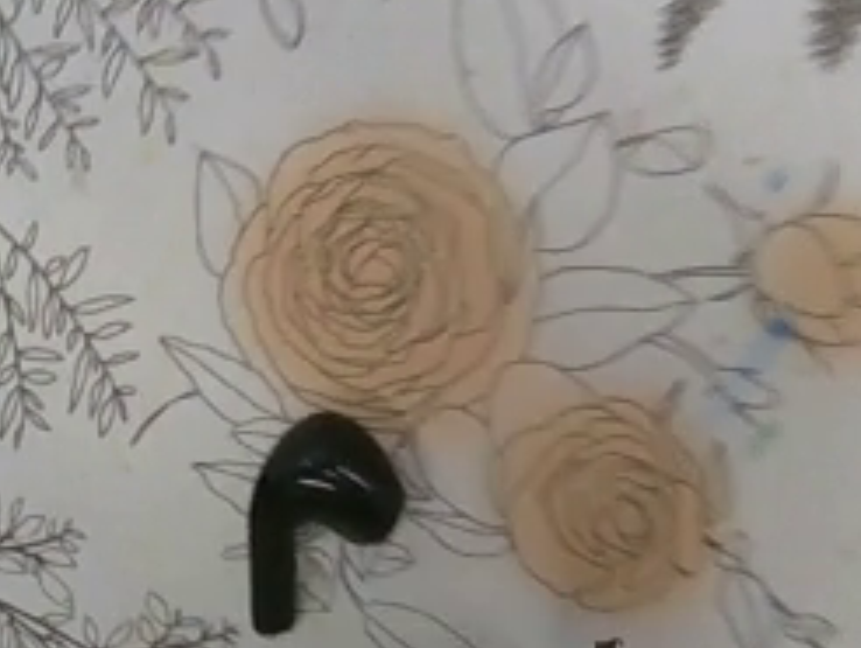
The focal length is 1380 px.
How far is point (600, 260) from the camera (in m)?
0.172
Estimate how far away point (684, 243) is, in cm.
17.0
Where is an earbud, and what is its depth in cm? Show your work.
Location: (330, 474)
Opposite edges: (248, 567), (377, 443)
Size in pixels = √((377 − 248)² + (567 − 443)²) = 179 px
True size ≈ 2.4 cm
Depth = focal length × true size / size in pixels = 1380 × 2.4 / 179 = 18.5 cm
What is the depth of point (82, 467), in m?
0.188
